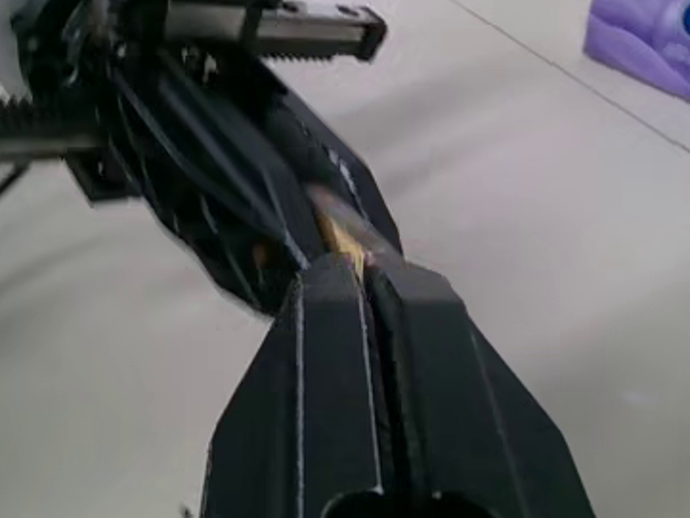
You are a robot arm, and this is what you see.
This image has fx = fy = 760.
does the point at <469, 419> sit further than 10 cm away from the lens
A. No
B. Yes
A. No
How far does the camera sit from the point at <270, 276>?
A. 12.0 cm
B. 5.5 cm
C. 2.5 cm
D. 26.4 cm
A. 12.0 cm
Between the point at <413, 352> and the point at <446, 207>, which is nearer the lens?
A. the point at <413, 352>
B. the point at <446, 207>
A. the point at <413, 352>
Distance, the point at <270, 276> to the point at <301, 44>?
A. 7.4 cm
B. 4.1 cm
A. 7.4 cm
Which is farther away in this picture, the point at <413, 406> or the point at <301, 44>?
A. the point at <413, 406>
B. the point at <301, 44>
B. the point at <301, 44>
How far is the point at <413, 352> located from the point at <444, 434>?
1.0 cm.
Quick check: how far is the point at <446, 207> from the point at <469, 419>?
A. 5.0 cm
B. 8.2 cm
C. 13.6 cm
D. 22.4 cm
D. 22.4 cm
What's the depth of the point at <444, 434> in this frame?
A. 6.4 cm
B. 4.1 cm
A. 6.4 cm
